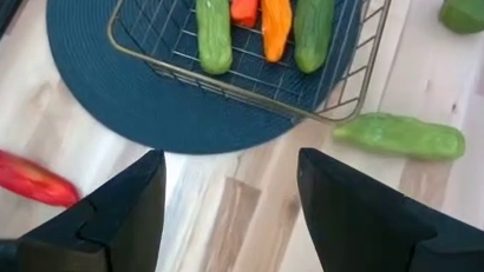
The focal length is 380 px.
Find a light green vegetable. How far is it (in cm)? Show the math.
Location: (383, 132)
Edges: (341, 125), (464, 146)
Apparent span = sqrt((464 - 341)^2 + (146 - 125)^2) = 125 px
Physical span: about 11.9 cm
Distance = focal length * physical span / apparent span = 380 * 11.9 / 125 = 36.2 cm
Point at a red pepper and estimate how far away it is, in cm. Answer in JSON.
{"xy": [12, 172], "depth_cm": 39.6}
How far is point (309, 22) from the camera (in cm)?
41.2
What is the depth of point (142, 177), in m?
0.09
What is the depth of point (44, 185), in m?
0.40
